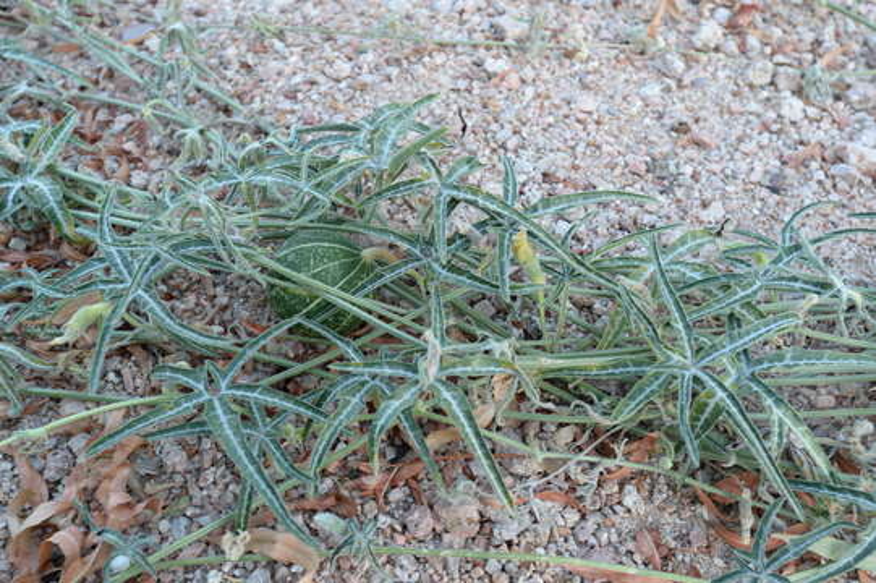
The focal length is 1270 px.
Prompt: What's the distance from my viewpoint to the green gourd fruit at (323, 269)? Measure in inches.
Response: Along the camera's viewing axis, the green gourd fruit at (323, 269) is 36.4in out.

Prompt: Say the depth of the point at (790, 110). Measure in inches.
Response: The point at (790, 110) appears at a camera distance of 45.4in.

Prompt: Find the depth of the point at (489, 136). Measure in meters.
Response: The camera is separated from the point at (489, 136) by 1.105m.

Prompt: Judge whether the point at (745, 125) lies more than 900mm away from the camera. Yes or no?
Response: Yes

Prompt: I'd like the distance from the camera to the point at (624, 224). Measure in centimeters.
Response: From the viewpoint of this photo, the point at (624, 224) is 104.4cm away.

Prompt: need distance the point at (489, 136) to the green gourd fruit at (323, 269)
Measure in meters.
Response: The direct distance between the point at (489, 136) and the green gourd fruit at (323, 269) works out to 0.252m.

